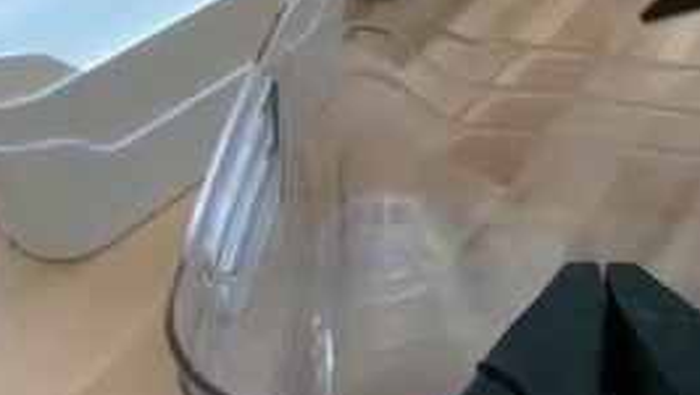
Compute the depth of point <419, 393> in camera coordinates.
About 37 cm from the camera.
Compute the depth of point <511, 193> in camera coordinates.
About 44 cm from the camera.
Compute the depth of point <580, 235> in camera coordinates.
About 42 cm from the camera.
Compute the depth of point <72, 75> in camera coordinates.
About 34 cm from the camera.
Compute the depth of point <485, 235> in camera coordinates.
About 42 cm from the camera.
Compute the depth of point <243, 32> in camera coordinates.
About 40 cm from the camera.
